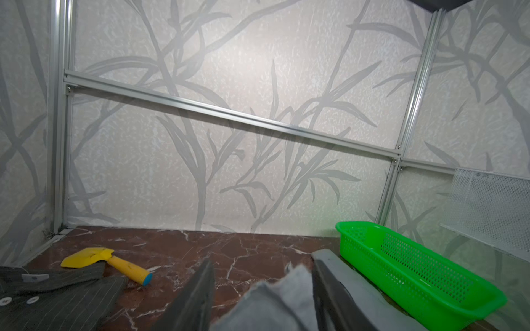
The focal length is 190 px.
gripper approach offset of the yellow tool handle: 204 millimeters.
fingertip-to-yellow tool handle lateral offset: Left: 284 millimeters.
